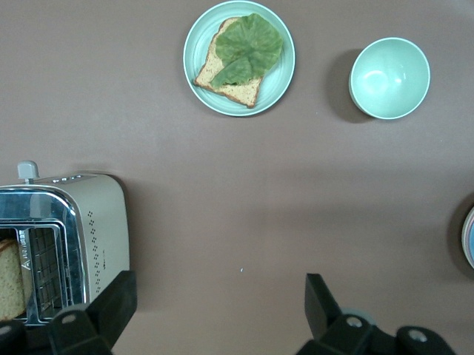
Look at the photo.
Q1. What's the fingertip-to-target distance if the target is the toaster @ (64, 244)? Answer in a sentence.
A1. The fingertips are 12.7 in from the toaster @ (64, 244).

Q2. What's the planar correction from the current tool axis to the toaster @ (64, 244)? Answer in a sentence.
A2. To center the toaster @ (64, 244) on the tool axis, the gripper moves 9.0 in to the left and 1.8 in down.

